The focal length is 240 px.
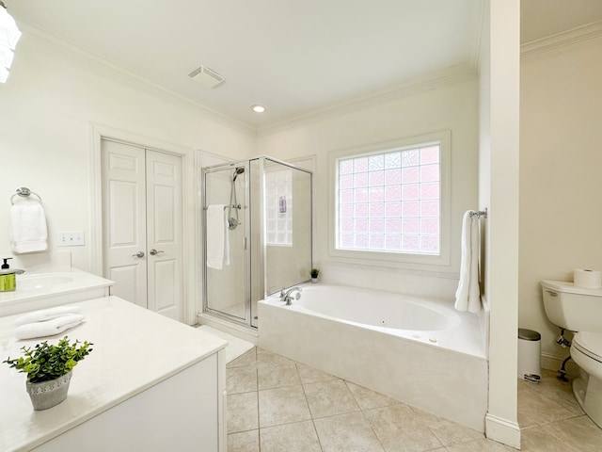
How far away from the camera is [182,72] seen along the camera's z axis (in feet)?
7.39

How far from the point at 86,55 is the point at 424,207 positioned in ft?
10.9

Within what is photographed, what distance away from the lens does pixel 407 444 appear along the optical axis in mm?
1338

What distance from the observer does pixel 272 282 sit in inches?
103

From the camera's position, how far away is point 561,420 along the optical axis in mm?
1472

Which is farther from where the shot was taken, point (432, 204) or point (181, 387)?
point (432, 204)

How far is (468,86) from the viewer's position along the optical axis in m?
2.19

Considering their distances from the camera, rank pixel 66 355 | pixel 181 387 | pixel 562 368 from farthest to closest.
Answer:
pixel 562 368 → pixel 181 387 → pixel 66 355

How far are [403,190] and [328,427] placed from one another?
2.19m

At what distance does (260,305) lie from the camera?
237cm

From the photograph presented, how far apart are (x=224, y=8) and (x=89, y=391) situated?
6.93 ft

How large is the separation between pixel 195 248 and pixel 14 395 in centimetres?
224

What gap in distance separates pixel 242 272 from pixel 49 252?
1.55 meters

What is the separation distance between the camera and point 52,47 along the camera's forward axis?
182cm

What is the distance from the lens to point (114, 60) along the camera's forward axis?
2.09 meters

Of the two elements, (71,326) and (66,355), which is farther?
(71,326)

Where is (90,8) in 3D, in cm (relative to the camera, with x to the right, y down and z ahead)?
(-139, -144, 158)

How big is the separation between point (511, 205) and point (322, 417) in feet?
5.51

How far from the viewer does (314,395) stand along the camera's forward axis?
173 centimetres

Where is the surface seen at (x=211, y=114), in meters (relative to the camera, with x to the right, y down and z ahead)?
(-1.11, -1.37, 2.95)

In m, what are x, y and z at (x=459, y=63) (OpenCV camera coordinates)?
(1.41, -1.44, 2.13)

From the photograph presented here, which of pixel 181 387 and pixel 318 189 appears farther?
pixel 318 189

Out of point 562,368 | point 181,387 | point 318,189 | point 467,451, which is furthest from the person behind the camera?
point 318,189
